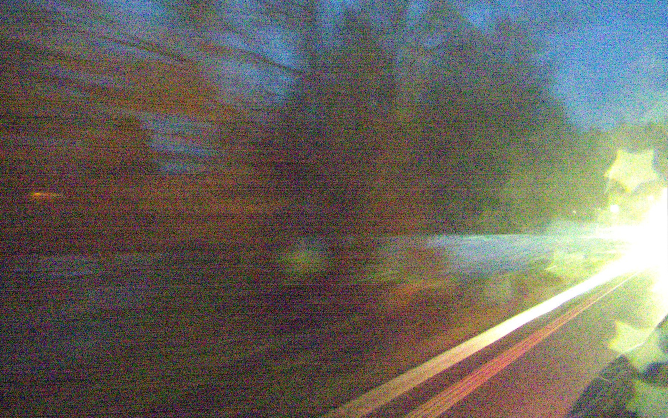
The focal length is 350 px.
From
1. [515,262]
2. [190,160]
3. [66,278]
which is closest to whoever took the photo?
[190,160]

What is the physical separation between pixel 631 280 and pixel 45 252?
30.8 ft

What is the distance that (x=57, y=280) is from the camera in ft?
43.1

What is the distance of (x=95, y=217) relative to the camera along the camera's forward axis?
2743 mm

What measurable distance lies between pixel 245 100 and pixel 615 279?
839 cm

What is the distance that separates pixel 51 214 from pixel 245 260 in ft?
19.8

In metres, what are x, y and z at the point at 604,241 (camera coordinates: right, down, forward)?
(11.48, 1.49, 14.44)

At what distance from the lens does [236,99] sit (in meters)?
2.64

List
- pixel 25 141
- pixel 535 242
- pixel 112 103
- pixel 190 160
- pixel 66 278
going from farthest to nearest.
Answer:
pixel 535 242, pixel 66 278, pixel 190 160, pixel 112 103, pixel 25 141

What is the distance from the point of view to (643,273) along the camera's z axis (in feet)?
25.5

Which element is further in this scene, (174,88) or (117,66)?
(174,88)

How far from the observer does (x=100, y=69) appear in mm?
2242

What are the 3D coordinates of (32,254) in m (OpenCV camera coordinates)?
(-1.94, 0.31, 2.26)

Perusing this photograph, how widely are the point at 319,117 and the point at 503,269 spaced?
8189 mm

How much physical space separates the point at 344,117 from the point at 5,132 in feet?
7.97

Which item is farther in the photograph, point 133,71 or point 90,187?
point 90,187

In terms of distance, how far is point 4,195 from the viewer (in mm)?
27710

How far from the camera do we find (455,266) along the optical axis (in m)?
10.7

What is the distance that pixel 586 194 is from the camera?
71.4 meters

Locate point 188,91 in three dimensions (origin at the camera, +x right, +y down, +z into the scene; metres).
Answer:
(-1.06, -0.82, 2.59)

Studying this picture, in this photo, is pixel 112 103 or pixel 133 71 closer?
pixel 133 71

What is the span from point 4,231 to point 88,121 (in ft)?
2.89

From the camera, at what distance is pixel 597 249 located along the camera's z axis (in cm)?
1185
